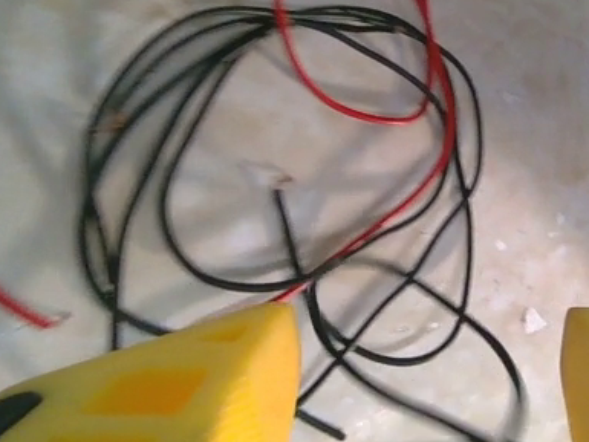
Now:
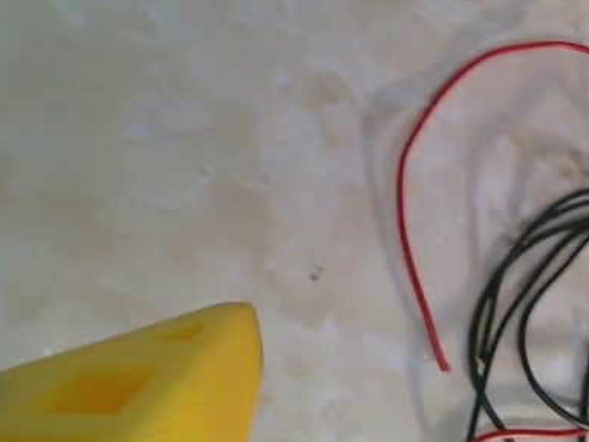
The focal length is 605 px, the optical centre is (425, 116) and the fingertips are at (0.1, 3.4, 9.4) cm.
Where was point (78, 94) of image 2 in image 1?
out of view
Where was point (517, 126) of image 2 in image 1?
out of view
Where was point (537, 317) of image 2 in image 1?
[181, 197]
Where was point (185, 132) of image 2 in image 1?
out of view
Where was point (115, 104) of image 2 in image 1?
out of view
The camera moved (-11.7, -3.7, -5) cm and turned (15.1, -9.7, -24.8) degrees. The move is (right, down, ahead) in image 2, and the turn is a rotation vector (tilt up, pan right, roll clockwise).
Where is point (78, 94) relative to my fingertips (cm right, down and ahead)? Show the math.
Match in image 1: out of view, so can't triangulate
Estimated depth ≈ 18.5 cm
Right of the camera = (x - centre x) · depth / focal length = (78 - 425) · 18.5 / 605 = -10.6 cm
Down from the camera = (y - centre y) · depth / focal length = (94 - 116) · 18.5 / 605 = -0.7 cm
From the fingertips = (right, down, depth) - fingertips = (-10.6, -0.7, 18.5) - (0.1, 3.4, 9.4) = (-10.7, -4.1, 9.1) cm
Between the fingers? no
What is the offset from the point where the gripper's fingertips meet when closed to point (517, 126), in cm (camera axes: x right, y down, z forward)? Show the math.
Match in image 1: out of view, so can't triangulate
Estimated depth ≈ 27.9 cm
Right of the camera = (x - centre x) · depth / focal length = (517 - 425) · 27.9 / 605 = 4.2 cm
Down from the camera = (y - centre y) · depth / focal length = (126 - 116) · 27.9 / 605 = 0.5 cm
From the fingertips = (right, down, depth) - fingertips = (4.2, 0.5, 27.9) - (0.1, 3.4, 9.4) = (4.1, -2.9, 18.5) cm
Between the fingers? no
